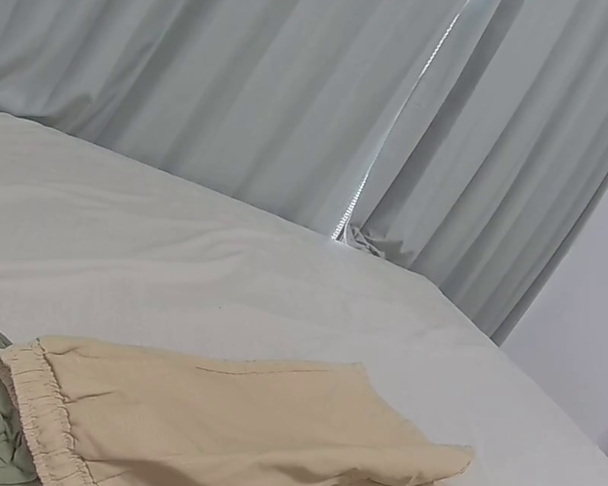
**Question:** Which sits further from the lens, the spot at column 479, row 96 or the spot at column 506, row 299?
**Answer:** the spot at column 506, row 299

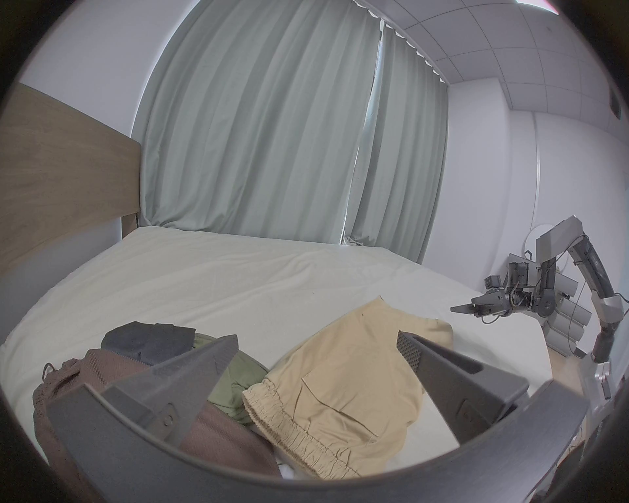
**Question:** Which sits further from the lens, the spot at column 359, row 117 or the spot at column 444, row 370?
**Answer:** the spot at column 359, row 117

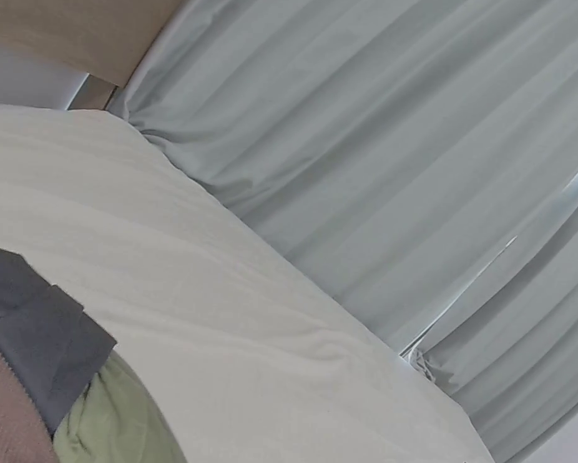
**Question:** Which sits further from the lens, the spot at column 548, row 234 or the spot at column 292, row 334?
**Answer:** the spot at column 548, row 234

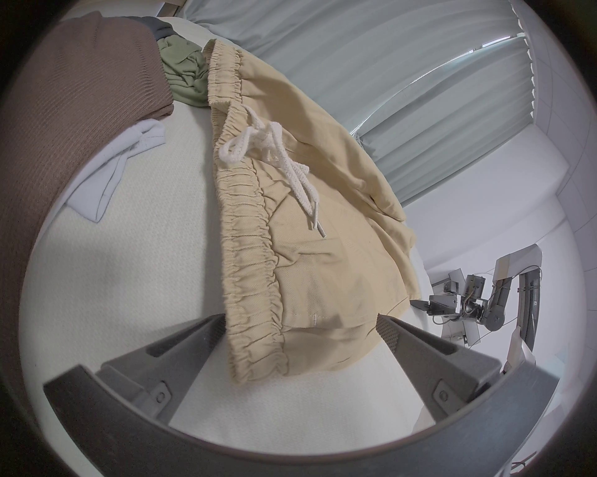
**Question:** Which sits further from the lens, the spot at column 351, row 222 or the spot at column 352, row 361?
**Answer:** the spot at column 351, row 222

